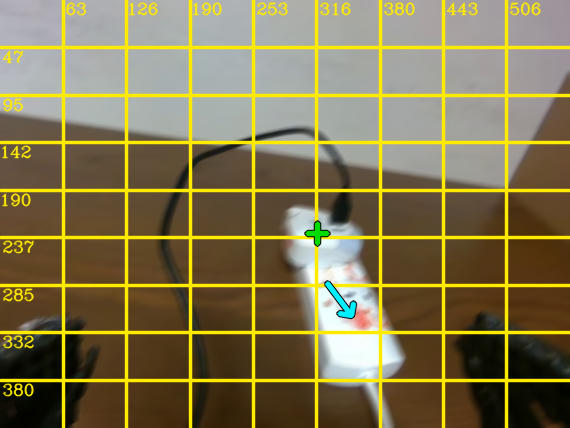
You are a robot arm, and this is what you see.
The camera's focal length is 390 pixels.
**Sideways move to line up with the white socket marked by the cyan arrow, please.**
0.067 m right

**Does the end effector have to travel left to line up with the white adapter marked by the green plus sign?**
No

